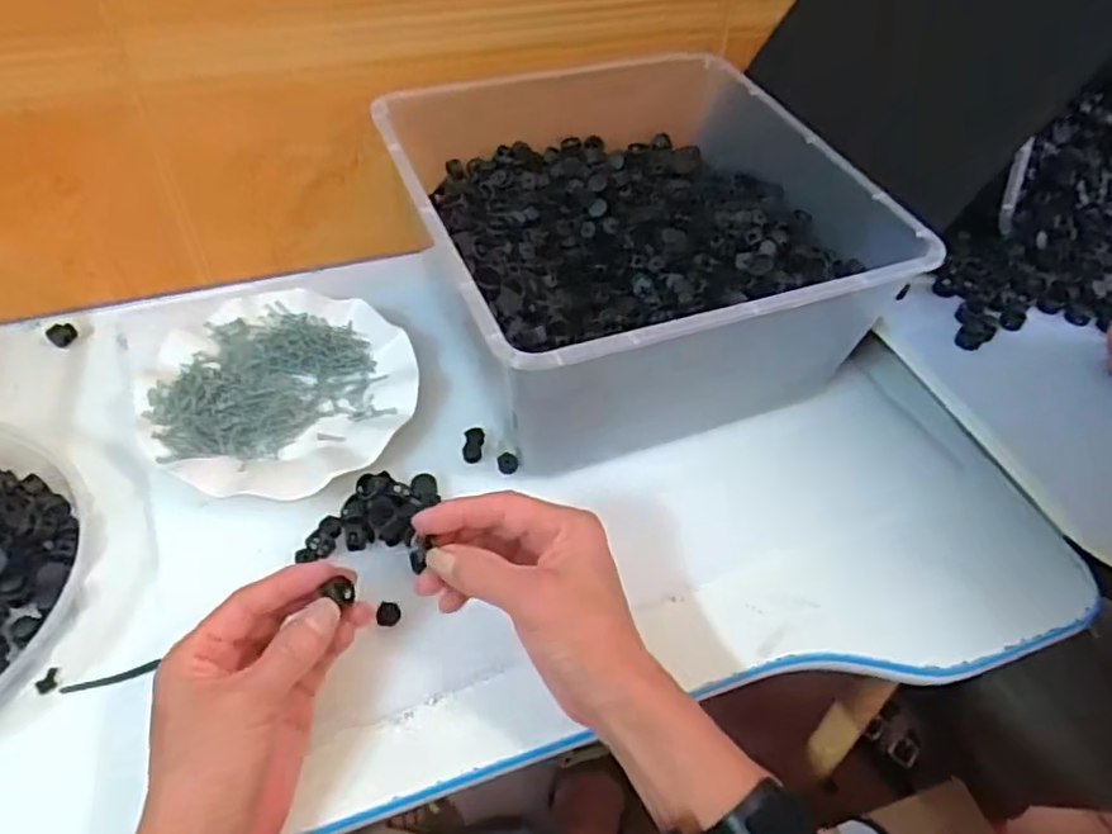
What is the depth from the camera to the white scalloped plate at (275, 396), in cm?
52.9
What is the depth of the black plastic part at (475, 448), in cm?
51.9
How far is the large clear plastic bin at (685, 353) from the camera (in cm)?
55.7
